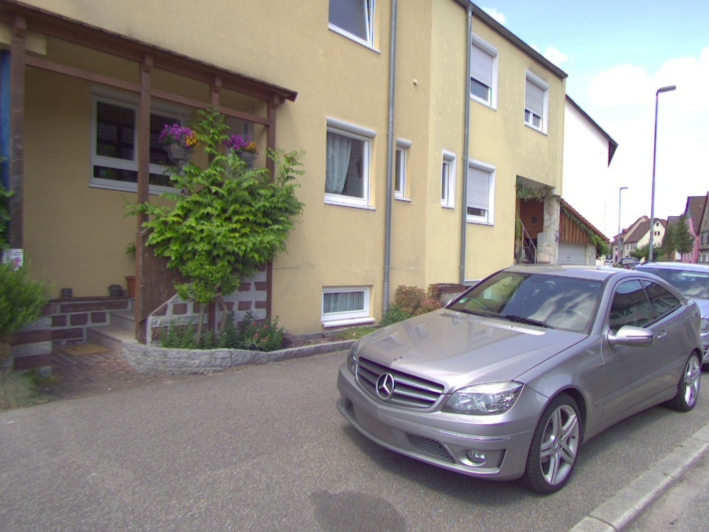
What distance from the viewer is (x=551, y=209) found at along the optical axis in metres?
14.5

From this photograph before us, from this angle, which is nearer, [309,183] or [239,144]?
[239,144]

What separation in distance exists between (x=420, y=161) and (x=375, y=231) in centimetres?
186

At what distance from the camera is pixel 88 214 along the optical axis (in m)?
6.77

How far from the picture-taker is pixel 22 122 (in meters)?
5.05

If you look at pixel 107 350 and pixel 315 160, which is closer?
pixel 107 350

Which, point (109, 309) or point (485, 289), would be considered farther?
point (109, 309)

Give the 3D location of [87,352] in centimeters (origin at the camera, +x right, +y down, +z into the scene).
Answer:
(-312, 97, 584)

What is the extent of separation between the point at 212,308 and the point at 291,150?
259 cm

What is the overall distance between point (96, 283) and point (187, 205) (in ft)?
6.61

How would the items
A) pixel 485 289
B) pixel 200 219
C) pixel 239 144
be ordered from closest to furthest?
1. pixel 485 289
2. pixel 200 219
3. pixel 239 144

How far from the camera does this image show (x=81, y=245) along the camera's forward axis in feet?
22.0

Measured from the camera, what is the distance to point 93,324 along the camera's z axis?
6.70m

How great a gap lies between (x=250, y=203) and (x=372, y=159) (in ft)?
10.2

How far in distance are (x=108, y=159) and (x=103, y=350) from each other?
2716 mm

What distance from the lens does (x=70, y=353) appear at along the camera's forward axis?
18.9 feet

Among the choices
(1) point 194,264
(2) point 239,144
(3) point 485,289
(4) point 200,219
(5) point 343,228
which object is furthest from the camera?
(5) point 343,228

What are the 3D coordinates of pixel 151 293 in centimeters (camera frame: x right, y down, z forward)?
(-236, 30, 575)

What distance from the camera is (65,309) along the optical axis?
647 centimetres

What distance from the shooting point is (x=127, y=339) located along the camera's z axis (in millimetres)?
5708

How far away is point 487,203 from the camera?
11.6 meters

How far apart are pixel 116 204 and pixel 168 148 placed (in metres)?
1.62

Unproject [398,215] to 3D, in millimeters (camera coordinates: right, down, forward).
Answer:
(853, -940, 9147)
